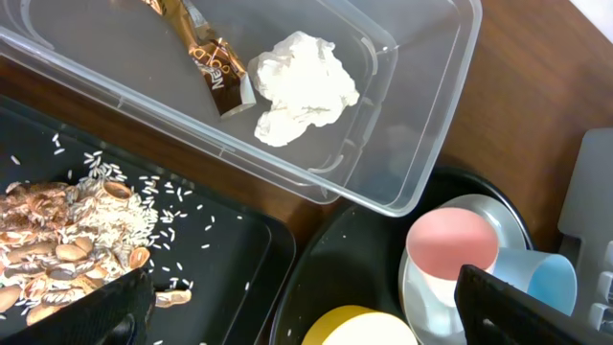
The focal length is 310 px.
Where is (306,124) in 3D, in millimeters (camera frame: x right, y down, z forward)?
(0, -41, 264)

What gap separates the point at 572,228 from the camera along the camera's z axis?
423 millimetres

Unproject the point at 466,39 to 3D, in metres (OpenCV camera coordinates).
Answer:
(0.123, -0.102, 0.237)

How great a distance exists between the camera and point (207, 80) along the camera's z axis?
9.97 inches

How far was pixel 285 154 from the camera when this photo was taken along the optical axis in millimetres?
289

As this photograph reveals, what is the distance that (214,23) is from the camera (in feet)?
0.875

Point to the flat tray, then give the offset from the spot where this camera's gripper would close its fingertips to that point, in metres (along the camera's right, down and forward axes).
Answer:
[231,254], offset (-0.066, 0.038, 0.180)

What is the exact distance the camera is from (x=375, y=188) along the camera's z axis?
25.4 centimetres

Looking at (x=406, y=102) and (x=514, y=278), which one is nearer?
(x=406, y=102)

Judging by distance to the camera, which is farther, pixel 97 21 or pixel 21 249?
pixel 97 21

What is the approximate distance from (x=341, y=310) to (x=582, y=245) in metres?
0.351

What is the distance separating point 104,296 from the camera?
7.3cm

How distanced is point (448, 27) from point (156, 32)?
0.788ft

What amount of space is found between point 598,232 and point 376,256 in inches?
12.27

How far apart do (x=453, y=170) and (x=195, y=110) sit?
0.894 feet

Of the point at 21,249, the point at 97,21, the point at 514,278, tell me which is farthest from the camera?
the point at 514,278

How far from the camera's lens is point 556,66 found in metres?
0.441

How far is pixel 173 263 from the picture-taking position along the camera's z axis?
25.7cm
